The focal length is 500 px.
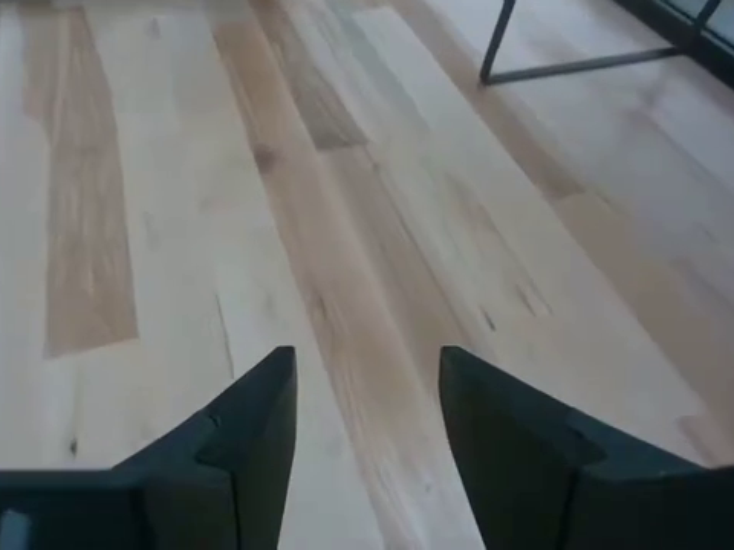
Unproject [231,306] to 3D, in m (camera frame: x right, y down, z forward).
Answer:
(-0.072, 0.017, 0.259)

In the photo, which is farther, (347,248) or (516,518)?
(347,248)

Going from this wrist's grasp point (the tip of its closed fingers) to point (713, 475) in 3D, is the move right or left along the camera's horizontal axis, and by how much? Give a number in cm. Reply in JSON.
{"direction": "right", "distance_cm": 2.8}

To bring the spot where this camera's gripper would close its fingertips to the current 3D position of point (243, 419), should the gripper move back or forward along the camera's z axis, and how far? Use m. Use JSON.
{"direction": "back", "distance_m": 0.039}

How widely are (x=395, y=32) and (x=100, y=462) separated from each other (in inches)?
16.03

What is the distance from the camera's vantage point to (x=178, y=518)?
0.133 ft

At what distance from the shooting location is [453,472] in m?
0.221

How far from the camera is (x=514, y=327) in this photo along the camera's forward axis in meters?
0.271

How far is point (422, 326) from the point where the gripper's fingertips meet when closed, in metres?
0.158

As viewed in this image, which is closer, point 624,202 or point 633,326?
point 633,326

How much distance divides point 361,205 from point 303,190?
0.039 meters

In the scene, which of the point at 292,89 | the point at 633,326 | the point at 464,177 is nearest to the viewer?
the point at 633,326

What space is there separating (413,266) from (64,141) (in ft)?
0.825

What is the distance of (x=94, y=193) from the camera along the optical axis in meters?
0.297

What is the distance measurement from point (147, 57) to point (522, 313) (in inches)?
13.71

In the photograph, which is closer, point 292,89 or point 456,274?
point 456,274

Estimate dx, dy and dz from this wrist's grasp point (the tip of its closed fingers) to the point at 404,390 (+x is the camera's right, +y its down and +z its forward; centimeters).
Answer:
(1.7, 3.7, 13.2)

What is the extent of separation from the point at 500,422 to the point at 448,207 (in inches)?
9.94

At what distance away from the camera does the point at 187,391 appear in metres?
0.228

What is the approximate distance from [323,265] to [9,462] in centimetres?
17.7

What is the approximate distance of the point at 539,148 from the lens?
1.197ft

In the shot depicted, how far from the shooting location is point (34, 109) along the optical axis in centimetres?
33.9

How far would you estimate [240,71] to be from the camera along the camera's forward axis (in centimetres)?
38.9

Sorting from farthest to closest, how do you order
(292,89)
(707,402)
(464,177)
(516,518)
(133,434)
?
(292,89) → (464,177) → (707,402) → (133,434) → (516,518)

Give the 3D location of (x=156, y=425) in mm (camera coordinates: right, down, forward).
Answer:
(-96, 69, 217)

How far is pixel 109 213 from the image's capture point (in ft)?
0.945

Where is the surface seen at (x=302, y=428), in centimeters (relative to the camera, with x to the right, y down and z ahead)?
(-3.0, 7.0, 22.5)
